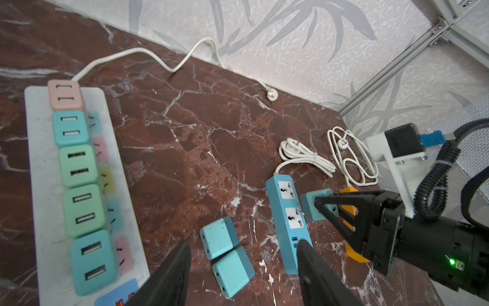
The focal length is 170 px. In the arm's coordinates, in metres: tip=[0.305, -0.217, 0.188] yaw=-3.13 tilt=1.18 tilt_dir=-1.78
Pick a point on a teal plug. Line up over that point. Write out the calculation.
Teal plug: at (308, 203)
Spot straight below the gripper: (176, 274)
Error right in the picture ~ 0.169 m
Error up in the picture ~ 0.090 m
Picture right, in the arm's axes = (cos(yaw), sin(yaw)) = (cos(-3.13), sin(-3.13)) = (-1.000, -0.012)
Picture up, in the arm's axes = (-sin(yaw), cos(yaw)) = (0.012, -1.000)
Move = error right * picture right + error up * picture up = 0.169 * (-1.000, -0.012) + 0.090 * (0.012, -1.000) = (-0.168, -0.092) m
New position = tip + move = (0.305, -0.217) + (-0.168, -0.092) = (0.137, -0.309) m
Distance to move = sqrt((-0.168)**2 + (-0.092)**2) = 0.192 m
Lined up before the move (within 0.02 m)? 0.192 >= 0.02, so no
